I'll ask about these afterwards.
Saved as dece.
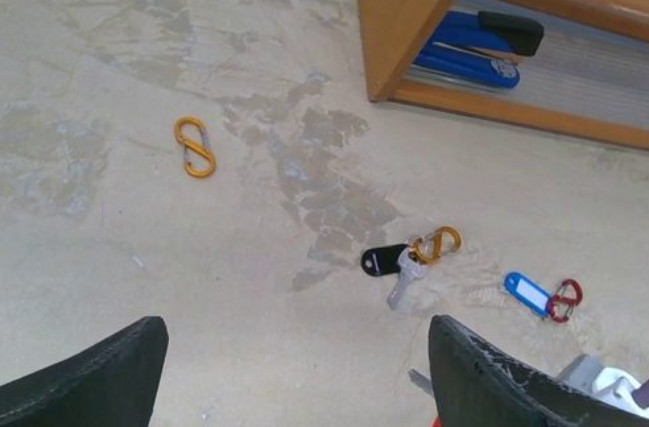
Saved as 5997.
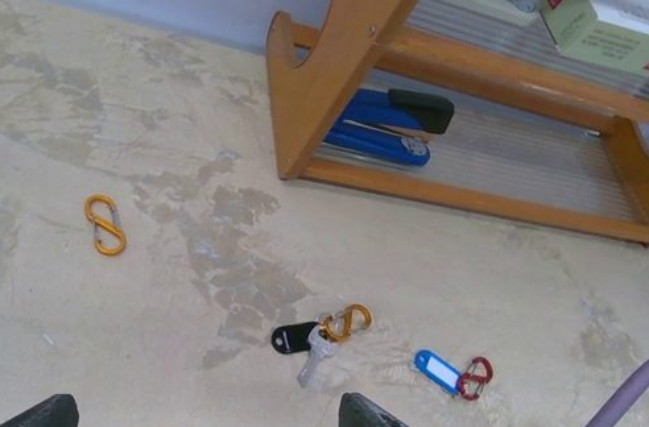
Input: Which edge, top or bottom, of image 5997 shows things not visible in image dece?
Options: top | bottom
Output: top
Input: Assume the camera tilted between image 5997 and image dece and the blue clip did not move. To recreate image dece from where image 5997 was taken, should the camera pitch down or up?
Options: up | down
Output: down
